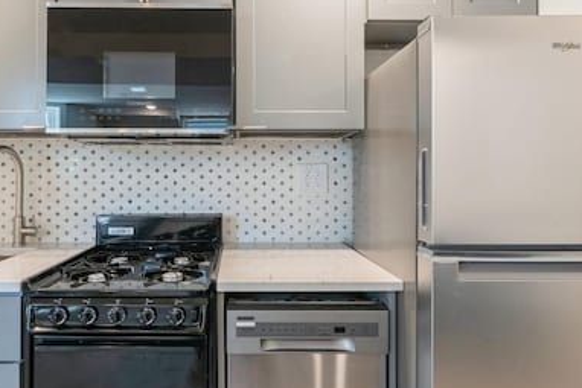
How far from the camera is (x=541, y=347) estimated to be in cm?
125

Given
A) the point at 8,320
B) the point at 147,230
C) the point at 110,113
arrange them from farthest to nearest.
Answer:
the point at 147,230 > the point at 110,113 > the point at 8,320

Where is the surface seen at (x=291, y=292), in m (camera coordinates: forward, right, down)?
(1.48, -0.01, 0.33)

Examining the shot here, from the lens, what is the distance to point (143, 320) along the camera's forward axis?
1277 mm

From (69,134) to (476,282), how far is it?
149cm

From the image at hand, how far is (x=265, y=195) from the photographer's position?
207cm

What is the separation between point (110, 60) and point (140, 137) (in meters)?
0.38

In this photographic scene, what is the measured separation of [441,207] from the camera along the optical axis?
1.21 meters

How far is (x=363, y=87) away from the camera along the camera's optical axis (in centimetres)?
175

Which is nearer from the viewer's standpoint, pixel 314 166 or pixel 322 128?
pixel 322 128

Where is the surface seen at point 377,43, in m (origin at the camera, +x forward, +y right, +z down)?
(2.05, 0.39, -0.70)

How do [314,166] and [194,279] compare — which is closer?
[194,279]

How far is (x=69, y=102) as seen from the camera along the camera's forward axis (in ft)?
4.92

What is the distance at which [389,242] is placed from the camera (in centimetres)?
155

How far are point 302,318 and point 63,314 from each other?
28.4 inches

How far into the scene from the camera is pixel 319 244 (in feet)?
6.90

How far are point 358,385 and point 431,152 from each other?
0.73 m

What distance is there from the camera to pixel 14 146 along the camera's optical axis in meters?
1.89

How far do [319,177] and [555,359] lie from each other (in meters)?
1.13

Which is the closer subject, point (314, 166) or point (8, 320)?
point (8, 320)

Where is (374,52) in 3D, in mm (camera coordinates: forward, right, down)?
(2070, 376, -668)

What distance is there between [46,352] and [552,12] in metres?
2.10

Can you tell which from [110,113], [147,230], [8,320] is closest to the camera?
[8,320]
